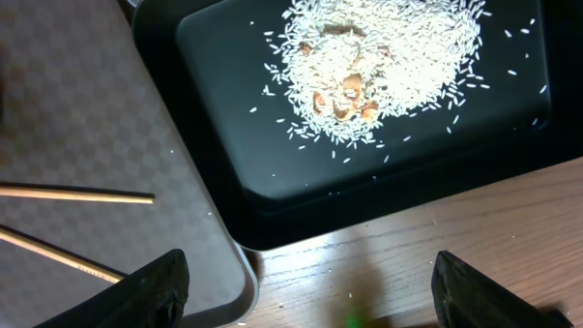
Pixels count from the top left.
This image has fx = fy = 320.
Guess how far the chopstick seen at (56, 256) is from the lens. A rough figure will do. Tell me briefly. About 29 cm from the camera.
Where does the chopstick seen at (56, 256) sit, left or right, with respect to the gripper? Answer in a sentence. The answer is left.
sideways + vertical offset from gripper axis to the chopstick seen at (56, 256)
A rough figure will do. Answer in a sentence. Shift 24 cm to the left and 13 cm down.
